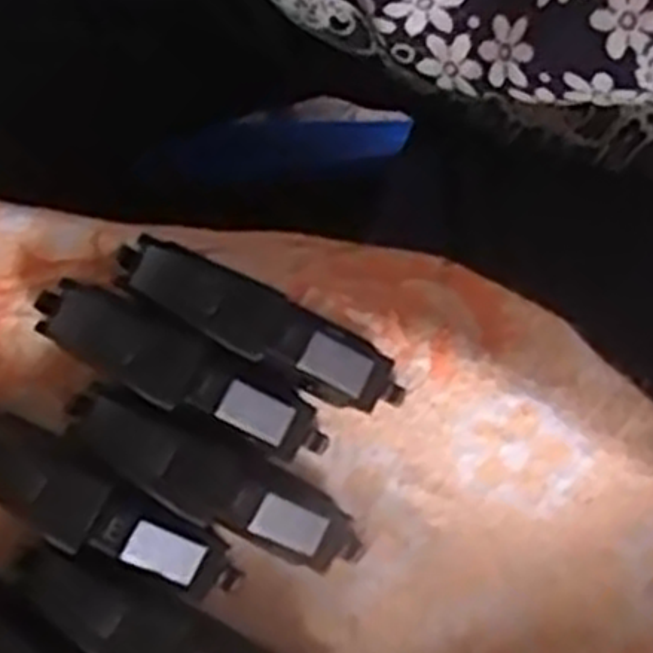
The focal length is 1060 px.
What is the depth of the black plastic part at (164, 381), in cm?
27.3
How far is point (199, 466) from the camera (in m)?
0.258
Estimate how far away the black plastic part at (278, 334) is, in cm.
27.6
